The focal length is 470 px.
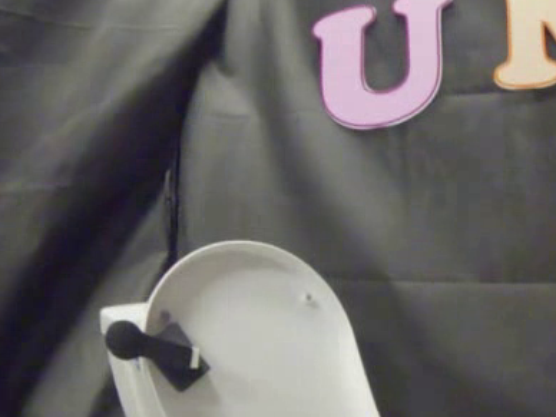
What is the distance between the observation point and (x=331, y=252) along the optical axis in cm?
90.1

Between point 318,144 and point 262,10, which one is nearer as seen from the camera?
point 318,144

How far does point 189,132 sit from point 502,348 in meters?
0.849

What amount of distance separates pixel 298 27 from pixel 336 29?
0.107 m

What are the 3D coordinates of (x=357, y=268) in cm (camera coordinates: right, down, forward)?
(14.9, 12.8, 86.8)

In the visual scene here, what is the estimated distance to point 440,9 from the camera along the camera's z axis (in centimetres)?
78.0

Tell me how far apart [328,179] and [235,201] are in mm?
229

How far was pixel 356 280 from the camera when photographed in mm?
868

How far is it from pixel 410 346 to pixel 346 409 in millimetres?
221

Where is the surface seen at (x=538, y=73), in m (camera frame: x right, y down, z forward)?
(0.398, -0.269, 0.660)

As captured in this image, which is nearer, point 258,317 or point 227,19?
point 258,317

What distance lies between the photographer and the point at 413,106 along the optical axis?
0.814 m

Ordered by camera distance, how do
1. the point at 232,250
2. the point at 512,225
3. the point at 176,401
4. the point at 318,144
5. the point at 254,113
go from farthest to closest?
the point at 254,113 > the point at 318,144 > the point at 512,225 > the point at 232,250 > the point at 176,401

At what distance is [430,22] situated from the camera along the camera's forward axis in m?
0.793

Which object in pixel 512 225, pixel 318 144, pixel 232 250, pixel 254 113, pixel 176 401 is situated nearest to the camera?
pixel 176 401

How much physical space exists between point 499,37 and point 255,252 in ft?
1.854

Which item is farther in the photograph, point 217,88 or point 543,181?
point 217,88

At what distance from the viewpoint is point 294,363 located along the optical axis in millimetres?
633

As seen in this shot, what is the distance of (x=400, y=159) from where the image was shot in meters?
0.832

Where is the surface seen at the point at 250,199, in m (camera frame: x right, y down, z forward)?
(-0.061, -0.021, 1.016)

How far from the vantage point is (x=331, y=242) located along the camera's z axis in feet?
2.962

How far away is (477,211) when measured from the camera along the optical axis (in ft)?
2.434

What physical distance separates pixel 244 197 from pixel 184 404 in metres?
0.585
